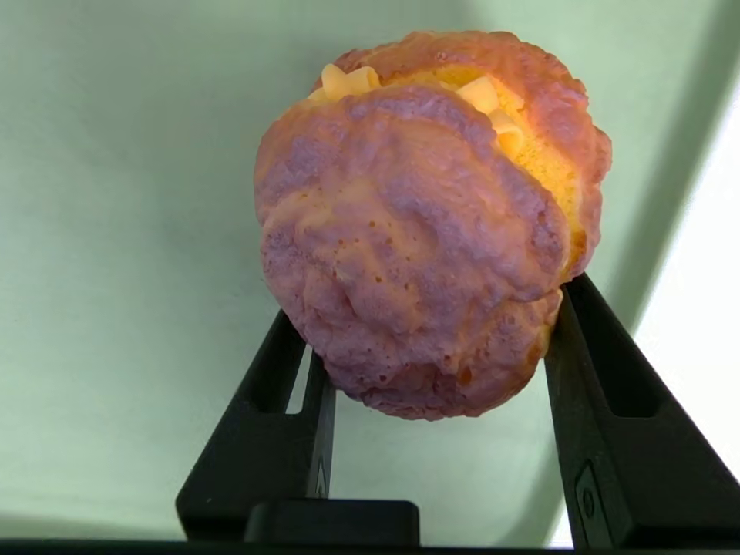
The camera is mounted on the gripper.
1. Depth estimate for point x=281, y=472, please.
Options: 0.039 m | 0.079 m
0.079 m
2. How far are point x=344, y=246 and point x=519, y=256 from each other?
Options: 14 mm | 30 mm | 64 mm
30 mm
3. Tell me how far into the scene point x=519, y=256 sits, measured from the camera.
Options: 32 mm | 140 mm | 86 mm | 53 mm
86 mm
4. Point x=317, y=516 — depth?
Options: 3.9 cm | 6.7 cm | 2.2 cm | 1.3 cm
6.7 cm
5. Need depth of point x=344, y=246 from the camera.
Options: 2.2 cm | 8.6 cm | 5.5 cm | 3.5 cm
8.6 cm
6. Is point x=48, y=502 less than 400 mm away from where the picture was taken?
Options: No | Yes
Yes
